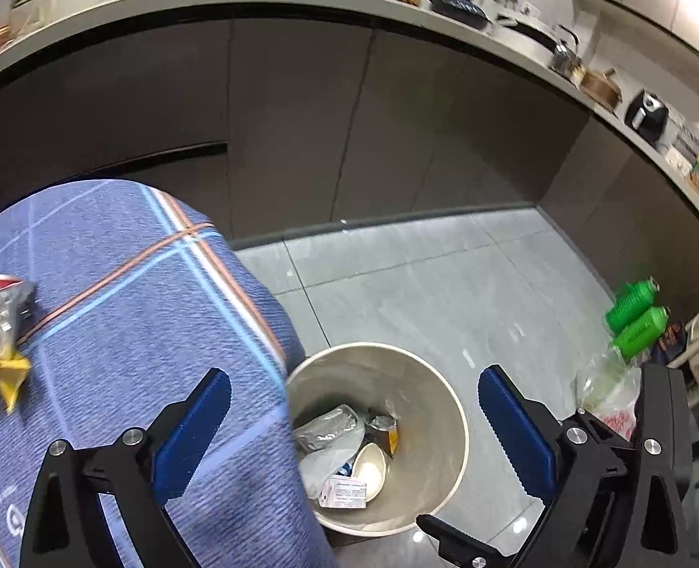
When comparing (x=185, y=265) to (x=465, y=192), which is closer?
(x=185, y=265)

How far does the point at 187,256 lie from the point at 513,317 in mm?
1108

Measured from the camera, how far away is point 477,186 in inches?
48.63

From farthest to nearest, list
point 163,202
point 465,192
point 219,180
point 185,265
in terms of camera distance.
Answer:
point 465,192, point 219,180, point 163,202, point 185,265

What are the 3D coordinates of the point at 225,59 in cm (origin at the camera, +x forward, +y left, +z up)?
(49.8, 26.8, 47.8)

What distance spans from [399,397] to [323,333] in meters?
0.501

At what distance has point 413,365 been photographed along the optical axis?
323 millimetres

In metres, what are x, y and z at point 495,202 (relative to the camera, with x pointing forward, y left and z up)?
(1.389, -0.725, 0.409)

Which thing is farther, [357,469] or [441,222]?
[441,222]

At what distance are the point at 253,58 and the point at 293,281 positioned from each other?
0.650 m

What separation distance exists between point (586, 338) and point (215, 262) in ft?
4.671

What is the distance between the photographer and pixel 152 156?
0.594 m

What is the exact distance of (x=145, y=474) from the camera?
2.11 inches

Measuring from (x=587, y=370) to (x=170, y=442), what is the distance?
1.321 m

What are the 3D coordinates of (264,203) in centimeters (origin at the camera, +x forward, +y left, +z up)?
(88.0, 25.3, 24.0)

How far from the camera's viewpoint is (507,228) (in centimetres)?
139.9

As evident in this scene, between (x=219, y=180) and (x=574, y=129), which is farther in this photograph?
(x=574, y=129)

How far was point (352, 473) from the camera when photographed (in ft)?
1.221

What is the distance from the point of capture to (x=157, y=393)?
15.7cm

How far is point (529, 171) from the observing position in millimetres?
1289

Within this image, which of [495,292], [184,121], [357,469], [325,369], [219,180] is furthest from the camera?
[495,292]

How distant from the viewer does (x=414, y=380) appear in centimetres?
33.7

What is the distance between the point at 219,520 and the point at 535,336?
1.177 meters
